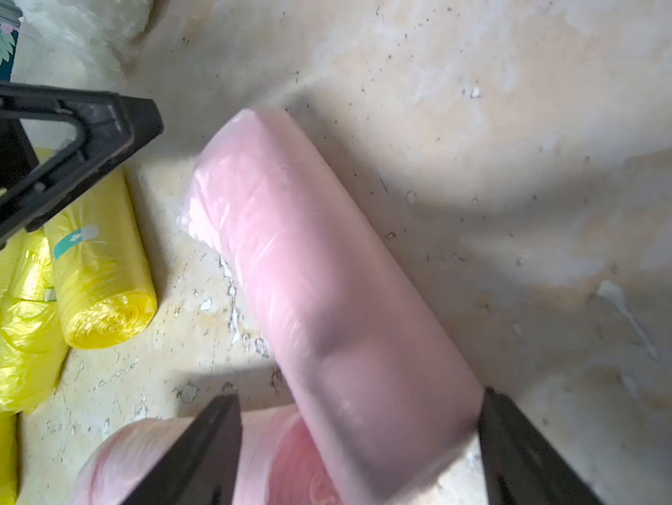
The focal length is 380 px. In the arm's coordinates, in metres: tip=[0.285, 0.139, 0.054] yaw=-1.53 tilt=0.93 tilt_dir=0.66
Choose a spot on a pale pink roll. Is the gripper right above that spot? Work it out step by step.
Pale pink roll: at (309, 231)
Going straight down, the gripper lands at: (371, 417)
Error right in the image ≈ -0.024 m
Error up in the image ≈ 0.046 m
Image right, in the arm's axes = (cos(yaw), sin(yaw)) = (cos(-1.53), sin(-1.53)) = (0.041, -0.999)
Image up, in the arm's axes = (-sin(yaw), cos(yaw)) = (0.999, 0.041)
Move = error right * image right + error up * image up = -0.024 * (0.041, -0.999) + 0.046 * (0.999, 0.041) = (0.045, 0.026) m
New position = tip + move = (0.285, 0.139) + (0.045, 0.026) = (0.330, 0.165) m
Distance to move = sqrt(0.045^2 + 0.026^2) = 0.052 m
Lined up (within 0.02 m)? 0.052 >= 0.02, so no
